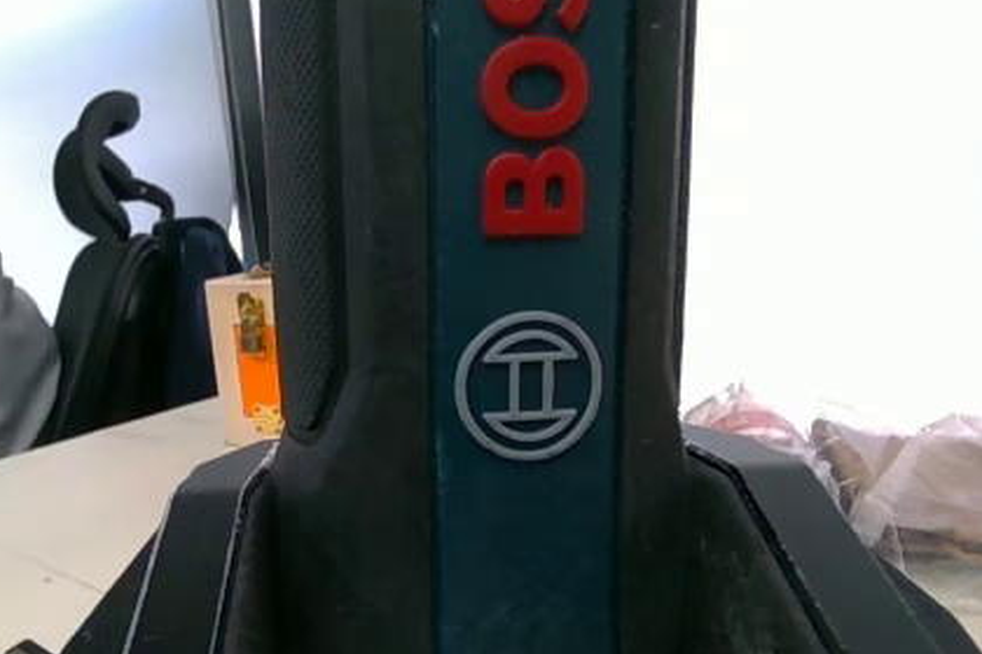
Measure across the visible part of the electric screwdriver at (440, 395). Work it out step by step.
Actual size ≈ 3.1 cm
Edges: (284, 395), (676, 395)
Apparent size = 676 - 284 = 392 px
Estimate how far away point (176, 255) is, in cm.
101.5
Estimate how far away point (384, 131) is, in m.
0.064
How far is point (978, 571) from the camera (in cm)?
37.7
